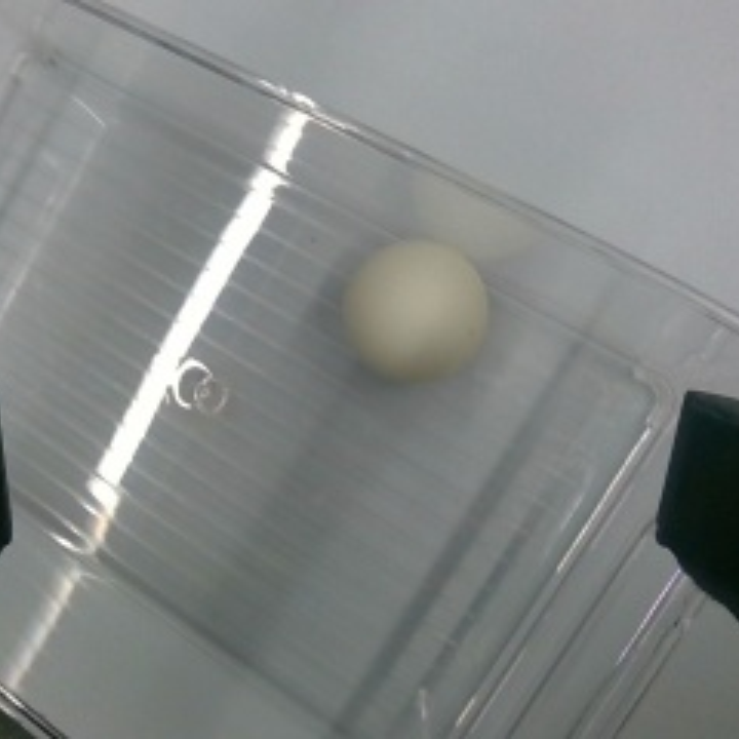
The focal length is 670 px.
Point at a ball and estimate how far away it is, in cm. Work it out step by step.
Position in the image: (417, 309)
Endpoints: (343, 309), (488, 309)
Size in pixels = 488 - 343 = 145 px
Real size: about 4.3 cm
Distance = focal length * real size / size in pixels = 670 * 4.3 / 145 = 19.9 cm
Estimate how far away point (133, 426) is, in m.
0.243
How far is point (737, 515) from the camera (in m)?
0.077
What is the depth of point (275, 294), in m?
0.231
